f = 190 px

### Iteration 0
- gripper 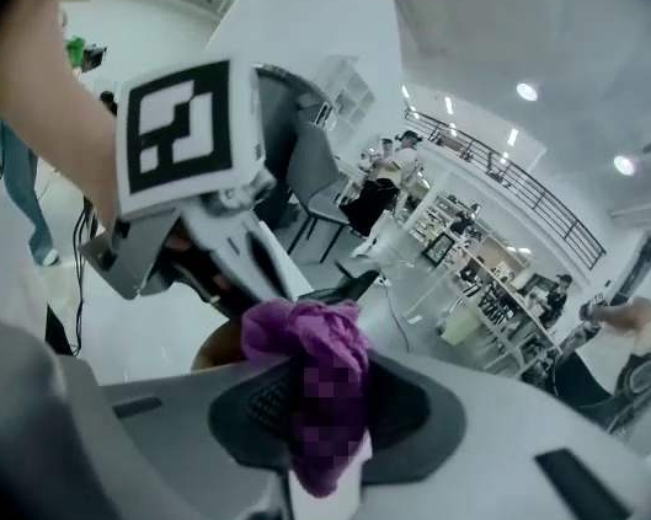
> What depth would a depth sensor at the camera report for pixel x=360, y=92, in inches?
Looks like 73.6 inches.

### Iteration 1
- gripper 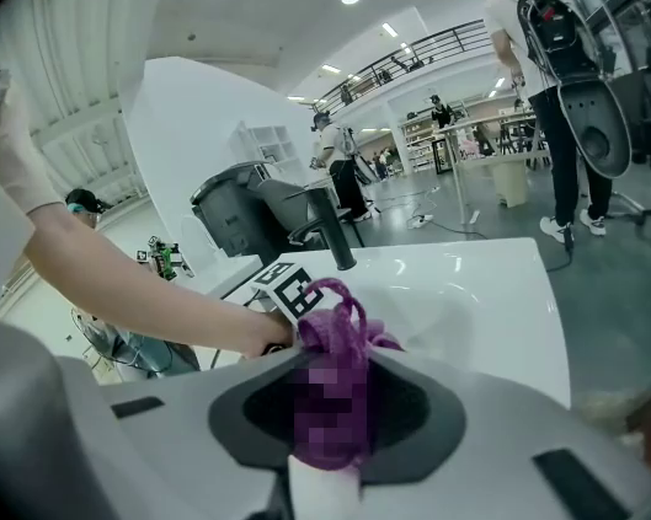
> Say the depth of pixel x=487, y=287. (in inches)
Roughly 7.3 inches.
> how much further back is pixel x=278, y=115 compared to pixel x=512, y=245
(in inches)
90.4 inches.
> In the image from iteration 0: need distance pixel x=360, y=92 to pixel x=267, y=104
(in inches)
approx 74.4 inches
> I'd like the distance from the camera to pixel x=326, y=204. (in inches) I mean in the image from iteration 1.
Roughly 13.7 inches.
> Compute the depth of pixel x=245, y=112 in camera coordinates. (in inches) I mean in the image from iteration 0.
Close to 2.2 inches.
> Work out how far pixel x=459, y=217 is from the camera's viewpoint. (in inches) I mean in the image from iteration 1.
That's 51.3 inches.
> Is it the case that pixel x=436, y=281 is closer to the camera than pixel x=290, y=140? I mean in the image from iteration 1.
Yes.
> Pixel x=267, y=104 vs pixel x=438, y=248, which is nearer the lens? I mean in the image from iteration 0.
Pixel x=267, y=104 is nearer.
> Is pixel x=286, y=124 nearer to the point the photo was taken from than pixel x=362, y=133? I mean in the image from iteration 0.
Yes.
